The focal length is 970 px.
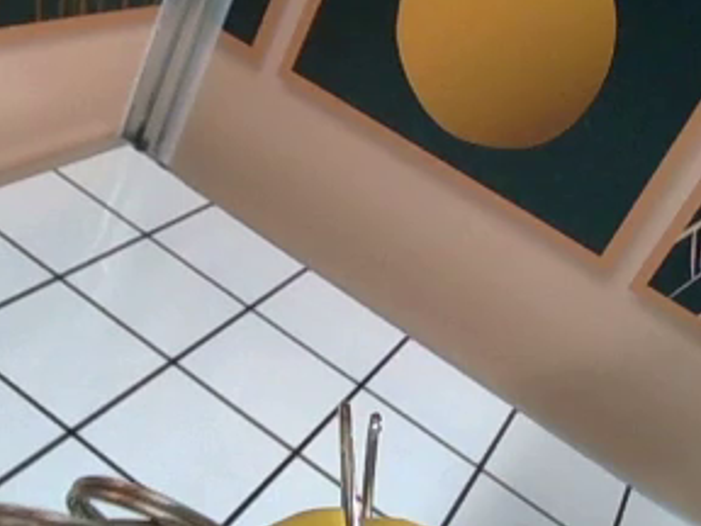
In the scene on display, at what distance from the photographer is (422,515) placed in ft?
2.01

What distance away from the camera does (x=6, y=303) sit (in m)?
0.61

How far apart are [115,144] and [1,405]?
0.36 m

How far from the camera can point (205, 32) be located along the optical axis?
2.787 feet

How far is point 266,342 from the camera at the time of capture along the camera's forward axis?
27.30 inches

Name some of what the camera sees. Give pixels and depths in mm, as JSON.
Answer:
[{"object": "back wall", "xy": [585, 332], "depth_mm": 807}]

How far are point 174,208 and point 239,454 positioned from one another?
26.5cm

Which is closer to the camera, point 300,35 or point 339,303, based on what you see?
point 339,303

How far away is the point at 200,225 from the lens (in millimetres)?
783

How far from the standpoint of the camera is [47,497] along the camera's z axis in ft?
1.65

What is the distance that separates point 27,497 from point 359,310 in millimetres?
341

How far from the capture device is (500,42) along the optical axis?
760 mm

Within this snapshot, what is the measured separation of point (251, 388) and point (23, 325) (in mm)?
152

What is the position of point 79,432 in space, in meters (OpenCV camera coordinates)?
(-0.154, 0.095, 0.548)

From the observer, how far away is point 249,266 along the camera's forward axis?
0.76 m

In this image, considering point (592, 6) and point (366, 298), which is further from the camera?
point (366, 298)

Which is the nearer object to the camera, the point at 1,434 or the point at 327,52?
the point at 1,434

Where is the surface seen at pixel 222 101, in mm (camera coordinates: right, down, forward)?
(-118, -150, 882)
